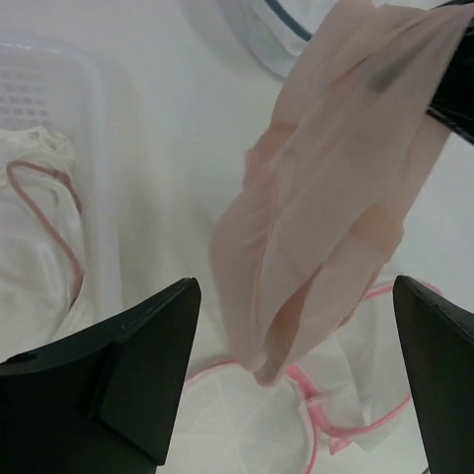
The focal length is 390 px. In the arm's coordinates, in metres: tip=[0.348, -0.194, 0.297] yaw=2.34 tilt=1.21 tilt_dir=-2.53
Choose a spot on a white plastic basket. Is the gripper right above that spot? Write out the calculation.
White plastic basket: at (29, 81)
Spot straight below the gripper: (196, 332)
Error right in the image ≈ -0.168 m
Error up in the image ≈ 0.197 m
Image right, in the arm's axes = (cos(yaw), sin(yaw)) = (cos(2.34), sin(2.34)) = (-0.696, 0.718)
Image up, in the arm's axes = (-sin(yaw), cos(yaw)) = (-0.718, -0.696)
Move = error right · image right + error up · image up = -0.168 · (-0.696, 0.718) + 0.197 · (-0.718, -0.696) = (-0.025, -0.258) m
Target = tip + move = (0.348, -0.194) + (-0.025, -0.258) = (0.323, -0.452) m
Distance to move = √((-0.025)² + (-0.258)²) = 0.259 m
Lined up (within 0.02 m)? 0.259 ≥ 0.02, so no
